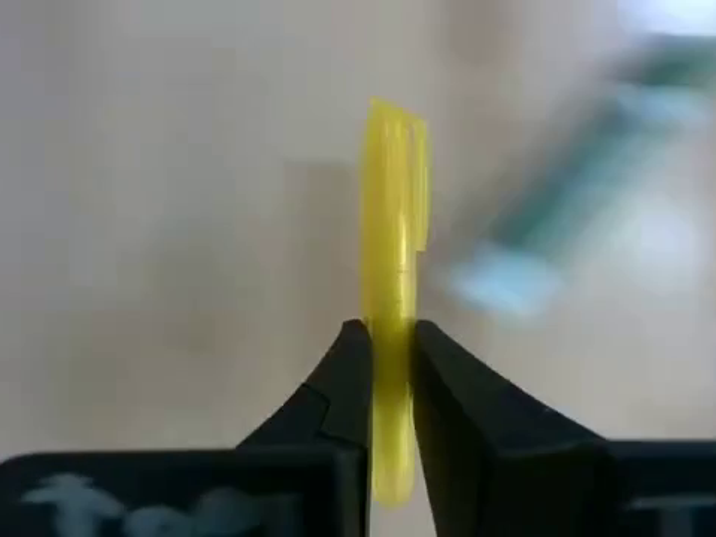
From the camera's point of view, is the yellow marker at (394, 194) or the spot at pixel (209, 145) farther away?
The spot at pixel (209, 145) is the more distant one.
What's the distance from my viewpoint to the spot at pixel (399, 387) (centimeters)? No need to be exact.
It's about 10 cm away.
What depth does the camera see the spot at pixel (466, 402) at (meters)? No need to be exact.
It's 0.07 m away.
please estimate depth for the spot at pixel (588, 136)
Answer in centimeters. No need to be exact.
Approximately 17 cm.
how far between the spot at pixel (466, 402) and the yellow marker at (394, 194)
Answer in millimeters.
I get 52 mm.
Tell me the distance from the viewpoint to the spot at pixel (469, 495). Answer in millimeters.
I'd estimate 68 mm.
